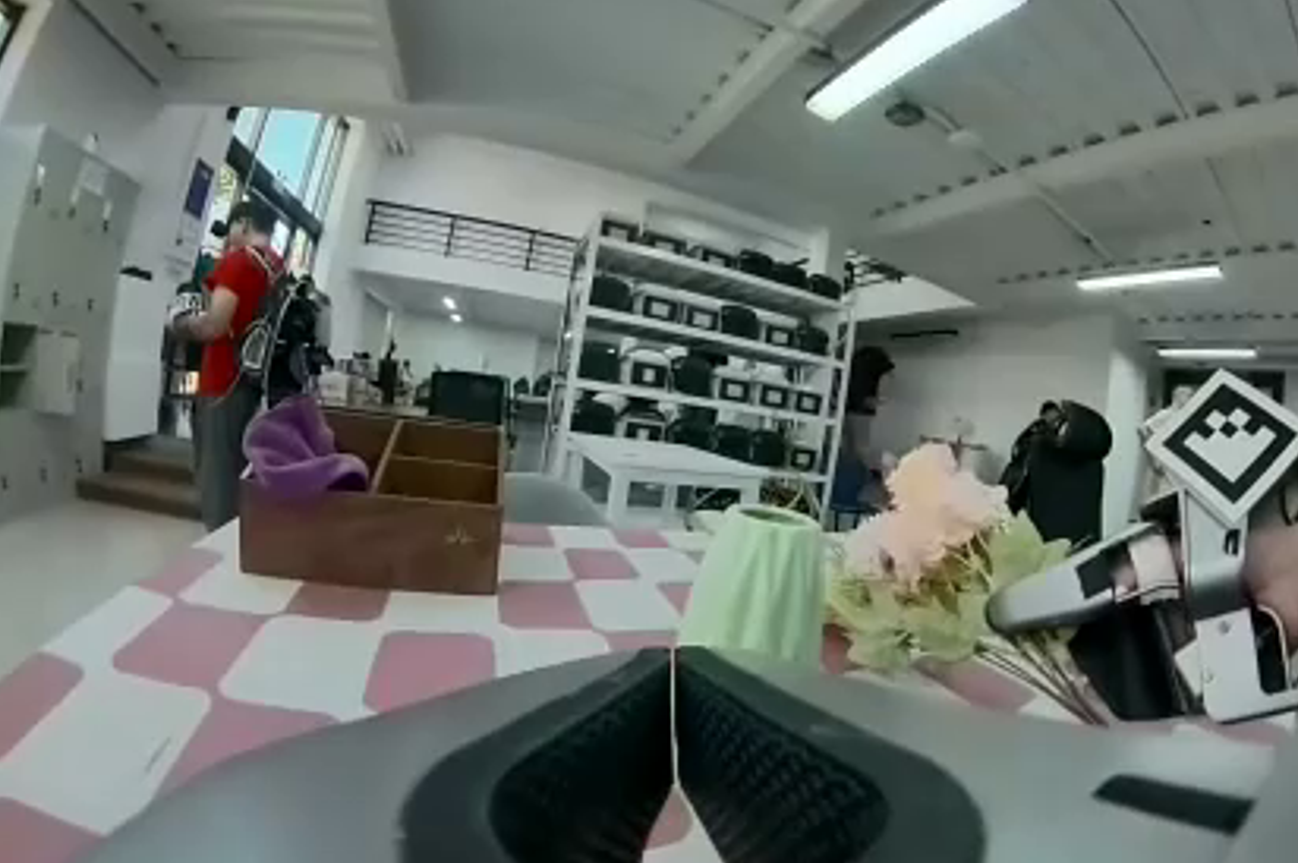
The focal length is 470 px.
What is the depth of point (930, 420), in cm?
561.8
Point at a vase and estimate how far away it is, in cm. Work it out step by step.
Location: (757, 581)
Edges: (697, 574), (822, 590)
Size in the image = sqrt((822 - 697)^2 + (590 - 574)^2) = 126 px
Real size: about 4.7 cm
Distance = focal length * real size / size in the image = 470 * 4.7 / 126 = 17.5 cm
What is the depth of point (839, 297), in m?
3.47
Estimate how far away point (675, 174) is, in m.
3.29
